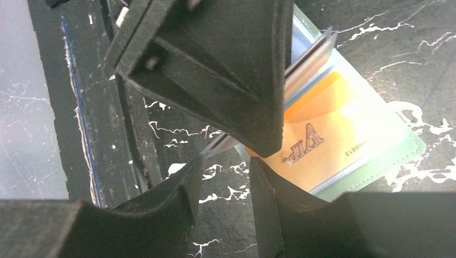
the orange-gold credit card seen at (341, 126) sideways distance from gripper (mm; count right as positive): 82
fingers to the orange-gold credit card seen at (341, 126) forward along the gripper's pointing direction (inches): 0.6
